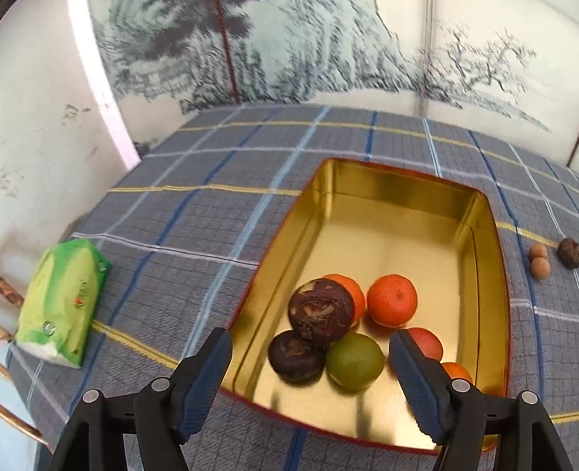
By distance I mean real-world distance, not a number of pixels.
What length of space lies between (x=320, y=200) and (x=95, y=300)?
0.904 ft

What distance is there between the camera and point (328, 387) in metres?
0.157

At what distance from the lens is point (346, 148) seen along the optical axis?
14.89 inches

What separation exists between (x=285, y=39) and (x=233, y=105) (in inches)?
8.55

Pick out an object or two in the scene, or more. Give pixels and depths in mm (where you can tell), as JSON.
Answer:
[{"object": "green fruit", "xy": [354, 366], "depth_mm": 138}, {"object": "dark brown fruit", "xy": [320, 310], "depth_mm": 144}, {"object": "green tissue pack", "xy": [64, 302]}, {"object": "gold tin", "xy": [402, 199], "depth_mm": 265}]

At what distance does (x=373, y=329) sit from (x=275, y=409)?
0.095 m

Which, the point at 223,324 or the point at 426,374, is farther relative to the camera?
the point at 223,324

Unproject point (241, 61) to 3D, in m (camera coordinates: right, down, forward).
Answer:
(-0.135, -0.464, 0.576)

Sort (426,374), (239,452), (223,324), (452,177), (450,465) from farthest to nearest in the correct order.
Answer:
(452,177) > (223,324) > (239,452) > (426,374) > (450,465)

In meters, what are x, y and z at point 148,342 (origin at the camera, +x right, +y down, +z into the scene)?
(-0.126, 0.090, 0.192)

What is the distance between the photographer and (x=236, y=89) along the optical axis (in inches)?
25.28

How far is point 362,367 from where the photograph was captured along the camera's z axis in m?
0.138

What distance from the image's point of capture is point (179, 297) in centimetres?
22.0

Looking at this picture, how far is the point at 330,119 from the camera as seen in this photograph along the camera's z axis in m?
0.467

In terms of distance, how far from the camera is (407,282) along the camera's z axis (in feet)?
0.571

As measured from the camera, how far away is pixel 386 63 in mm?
502

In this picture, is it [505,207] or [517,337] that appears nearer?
[517,337]

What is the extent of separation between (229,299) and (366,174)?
0.184 meters
